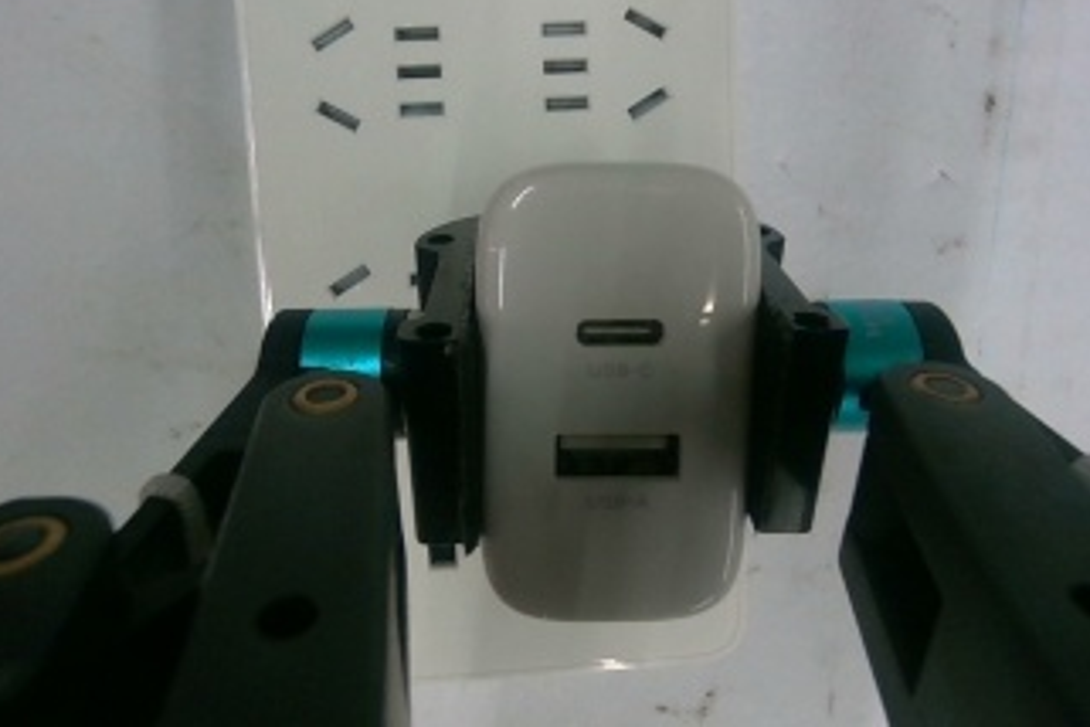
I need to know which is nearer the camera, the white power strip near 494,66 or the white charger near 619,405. white charger
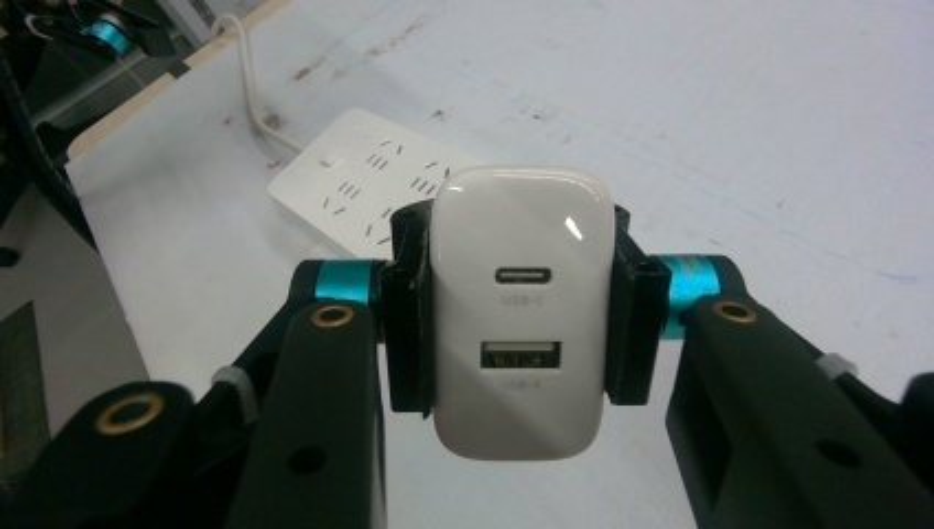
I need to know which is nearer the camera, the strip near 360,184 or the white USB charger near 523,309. white USB charger
